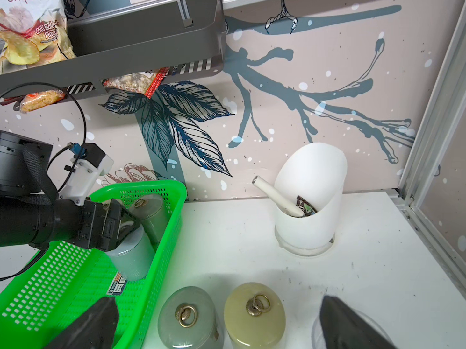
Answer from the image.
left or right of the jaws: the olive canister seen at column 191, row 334 The lateral correction needed for the olive canister seen at column 191, row 334 is to the left.
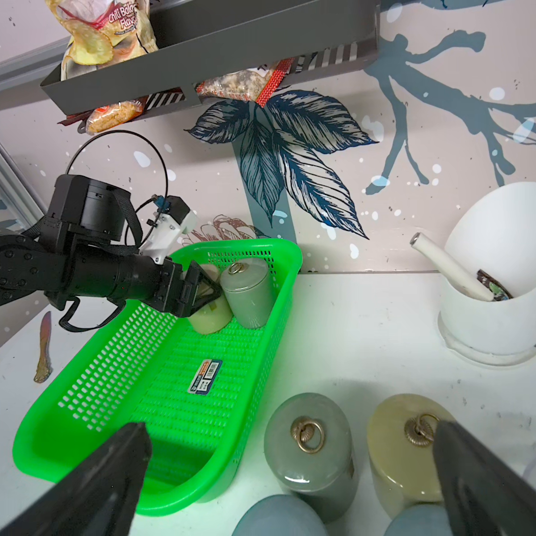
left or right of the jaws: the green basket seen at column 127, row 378 The lateral correction needed for the green basket is to the left.
